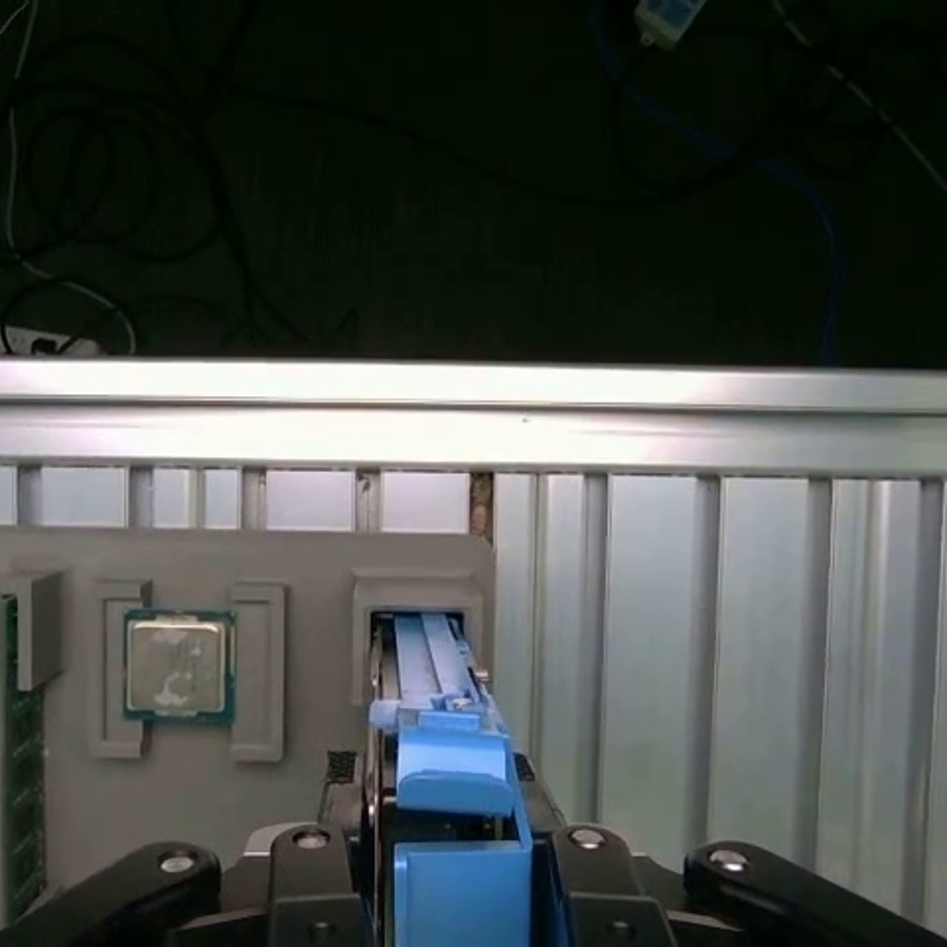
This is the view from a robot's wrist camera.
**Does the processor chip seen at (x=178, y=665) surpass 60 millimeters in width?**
no

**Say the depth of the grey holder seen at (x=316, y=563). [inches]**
10.5 inches

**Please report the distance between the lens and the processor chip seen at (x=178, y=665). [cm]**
25.7 centimeters

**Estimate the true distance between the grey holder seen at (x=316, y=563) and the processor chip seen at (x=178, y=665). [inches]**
2.2 inches

